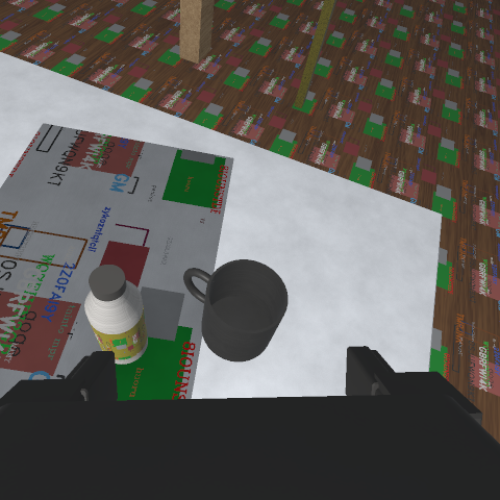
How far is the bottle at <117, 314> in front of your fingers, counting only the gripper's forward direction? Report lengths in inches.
approximately 7.3 in
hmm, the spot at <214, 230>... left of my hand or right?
left
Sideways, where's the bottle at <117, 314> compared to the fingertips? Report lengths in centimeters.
left 10.5 cm
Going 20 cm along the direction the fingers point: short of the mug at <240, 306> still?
yes
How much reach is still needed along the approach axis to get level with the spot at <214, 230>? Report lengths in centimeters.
approximately 41.1 cm
